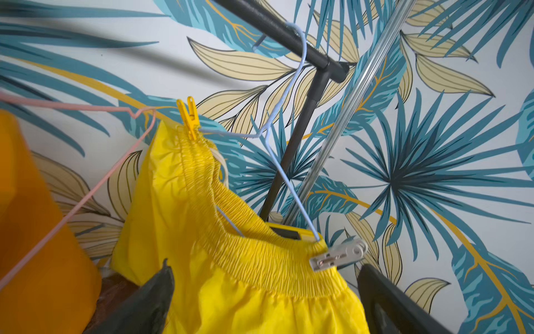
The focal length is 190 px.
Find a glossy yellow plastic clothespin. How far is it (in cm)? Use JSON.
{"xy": [189, 117], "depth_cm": 26.0}
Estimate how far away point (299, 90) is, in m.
0.56
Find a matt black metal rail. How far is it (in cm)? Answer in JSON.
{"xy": [289, 33], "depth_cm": 16.4}
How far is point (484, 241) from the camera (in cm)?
43.8
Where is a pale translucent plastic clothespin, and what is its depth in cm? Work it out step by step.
Position in the image: (338, 256)
Opposite edges: (312, 270), (366, 243)
Apparent span = √((366 - 312)² + (270 - 243)²) = 60 px
True span ≈ 5.8 cm
Depth = focal length · true span / apparent span = 190 · 5.8 / 60 = 18.4 cm
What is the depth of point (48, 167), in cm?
33.8
